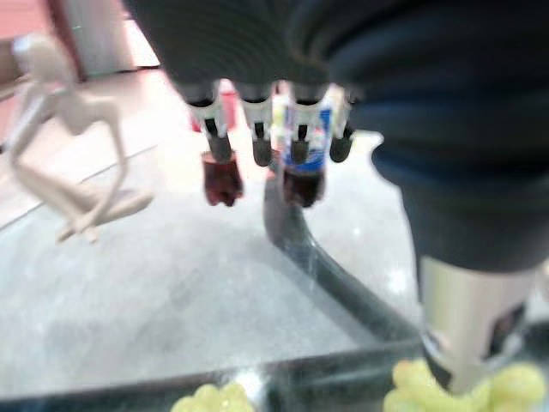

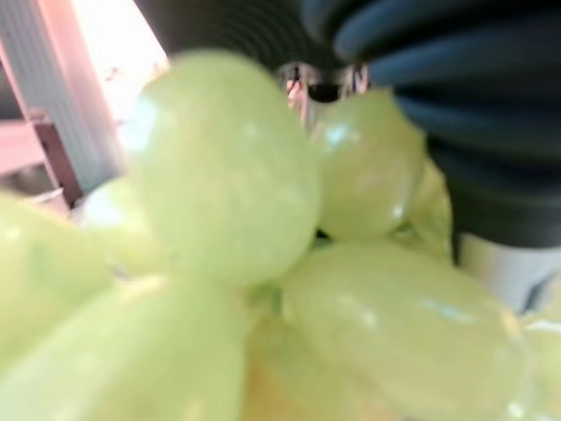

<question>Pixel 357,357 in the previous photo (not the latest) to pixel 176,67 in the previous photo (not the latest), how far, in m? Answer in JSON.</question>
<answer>{"answer_m": 0.220}</answer>
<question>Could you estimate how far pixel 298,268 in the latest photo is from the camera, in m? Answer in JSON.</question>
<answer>{"answer_m": 0.070}</answer>
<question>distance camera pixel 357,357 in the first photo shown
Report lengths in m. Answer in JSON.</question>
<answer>{"answer_m": 0.212}</answer>
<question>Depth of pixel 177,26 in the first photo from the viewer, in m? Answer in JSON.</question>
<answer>{"answer_m": 0.066}</answer>
